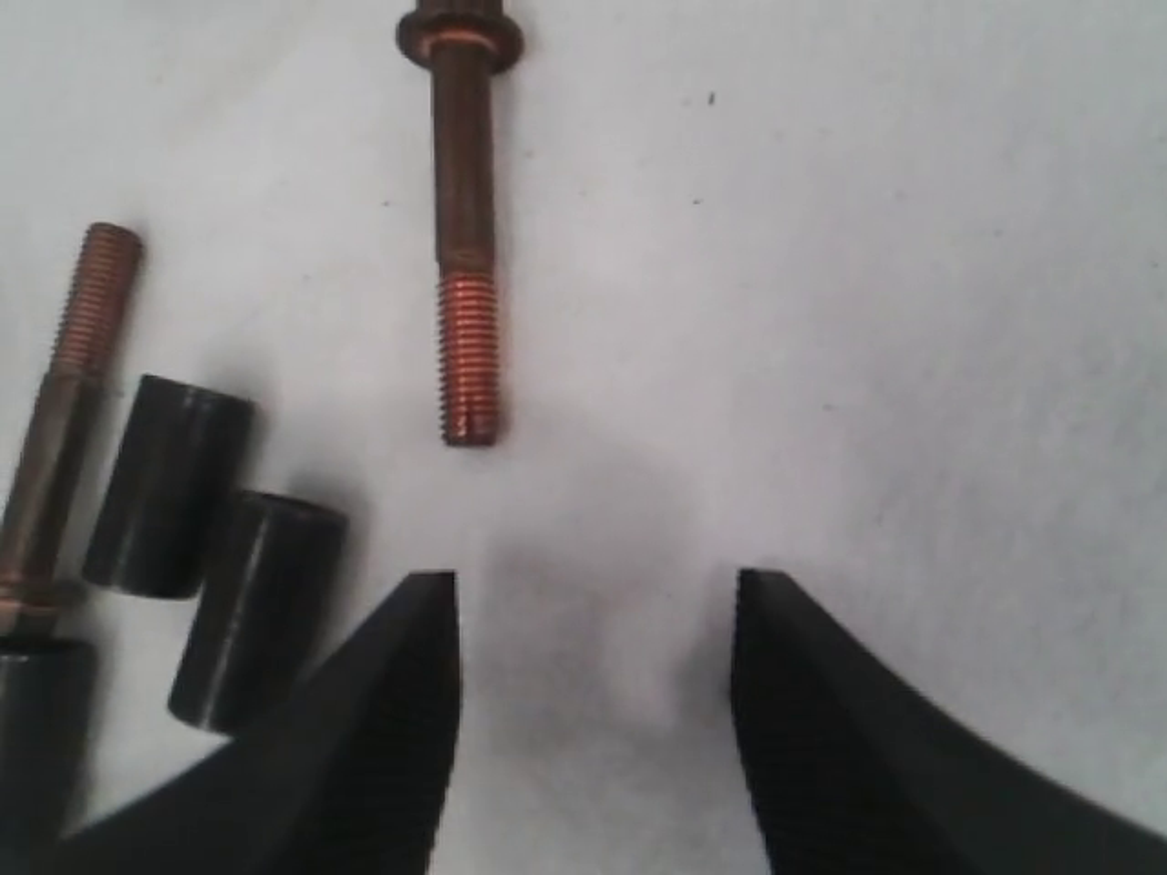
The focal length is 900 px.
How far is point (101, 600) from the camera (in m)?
0.159
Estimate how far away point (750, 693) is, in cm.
10.8
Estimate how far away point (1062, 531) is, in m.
0.117
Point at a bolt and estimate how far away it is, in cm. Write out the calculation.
Location: (46, 478)
Opposite edges: (16, 633), (107, 225)
Size in the image = √((107 − 16)² + (633 − 225)²) = 418 px
Actual size ≈ 7.1 cm
Depth = focal length × actual size / size in the image = 900 × 7.1 / 418 = 15.3 cm
